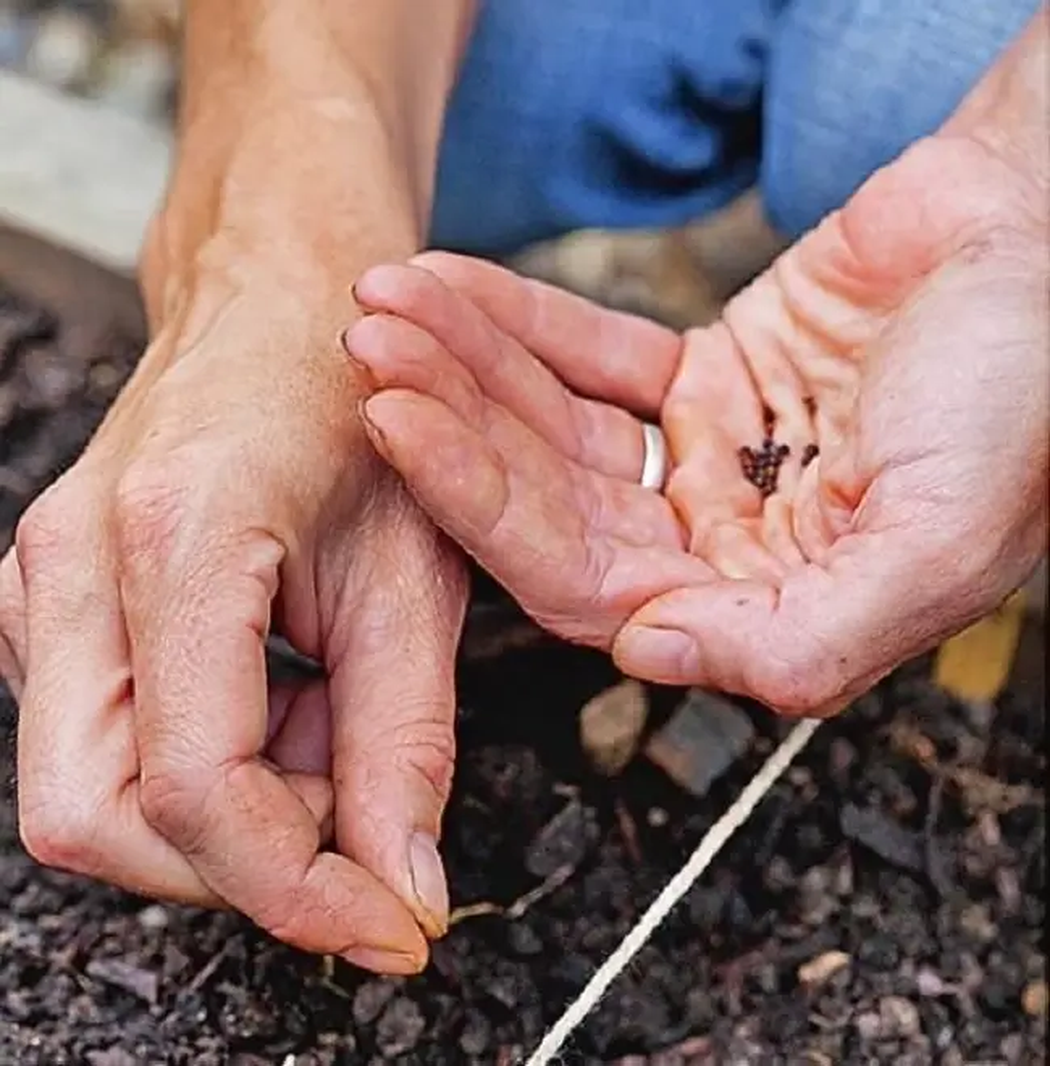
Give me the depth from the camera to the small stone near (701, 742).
68.6 cm.

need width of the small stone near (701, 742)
1.6 cm.

